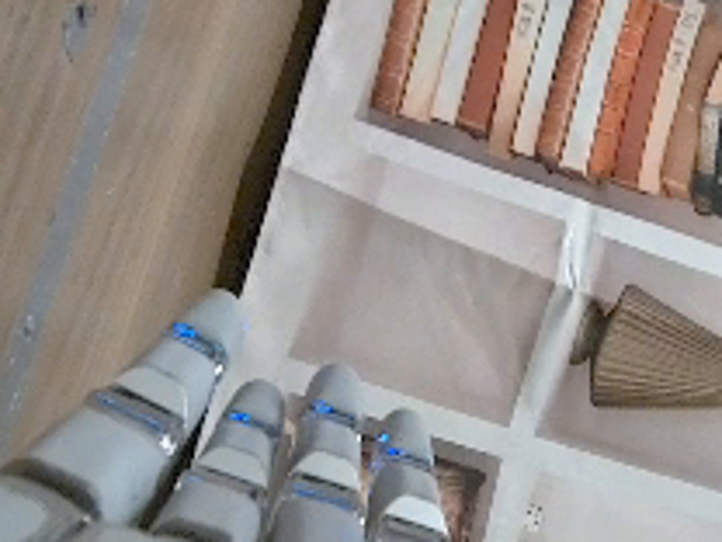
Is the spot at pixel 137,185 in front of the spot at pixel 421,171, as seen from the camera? yep
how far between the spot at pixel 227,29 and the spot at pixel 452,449 9.8in
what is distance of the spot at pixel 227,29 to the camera 15.1in
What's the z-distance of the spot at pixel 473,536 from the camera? 17.9in
